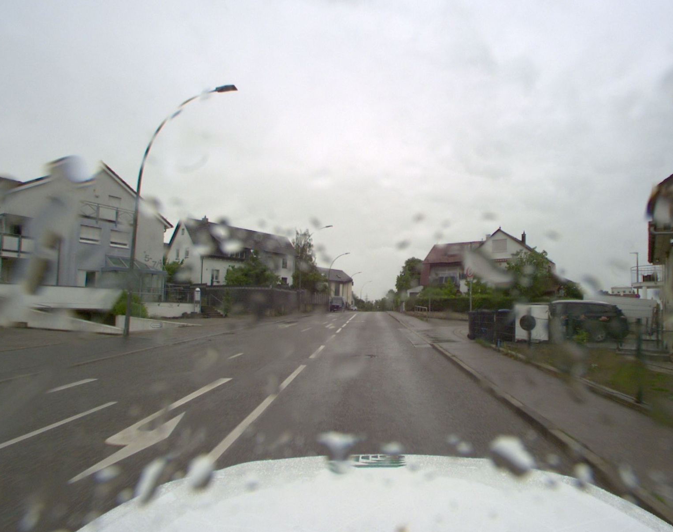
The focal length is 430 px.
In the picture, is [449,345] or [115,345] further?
[115,345]

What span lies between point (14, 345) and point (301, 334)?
10.00 meters

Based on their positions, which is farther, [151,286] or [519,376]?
[151,286]

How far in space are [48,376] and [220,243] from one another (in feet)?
147

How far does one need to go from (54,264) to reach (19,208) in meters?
3.81

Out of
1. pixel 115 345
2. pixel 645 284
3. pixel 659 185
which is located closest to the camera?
pixel 115 345

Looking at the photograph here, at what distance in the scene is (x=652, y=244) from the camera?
13.8 m

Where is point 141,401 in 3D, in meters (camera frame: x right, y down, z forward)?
(-2.93, 2.04, 6.56)

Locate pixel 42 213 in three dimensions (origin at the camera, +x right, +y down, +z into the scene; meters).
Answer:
(-18.55, -3.17, 28.75)

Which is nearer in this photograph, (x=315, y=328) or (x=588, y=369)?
(x=588, y=369)

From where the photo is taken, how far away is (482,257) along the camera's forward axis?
183ft

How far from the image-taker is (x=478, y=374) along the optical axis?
301 inches

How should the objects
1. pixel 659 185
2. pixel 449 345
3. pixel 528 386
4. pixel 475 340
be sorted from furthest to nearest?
pixel 659 185
pixel 475 340
pixel 449 345
pixel 528 386

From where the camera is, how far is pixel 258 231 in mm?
61593

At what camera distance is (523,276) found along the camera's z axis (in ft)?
121

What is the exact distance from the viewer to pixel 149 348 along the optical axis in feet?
46.1

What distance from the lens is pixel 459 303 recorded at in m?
37.3

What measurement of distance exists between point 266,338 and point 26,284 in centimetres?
1757

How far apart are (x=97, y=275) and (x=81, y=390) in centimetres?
2485

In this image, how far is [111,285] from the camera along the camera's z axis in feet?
94.8

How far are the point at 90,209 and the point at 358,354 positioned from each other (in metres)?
25.1

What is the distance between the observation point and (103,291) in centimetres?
2786

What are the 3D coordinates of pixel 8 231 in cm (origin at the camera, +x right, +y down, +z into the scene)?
(-2081, -203, 2894)
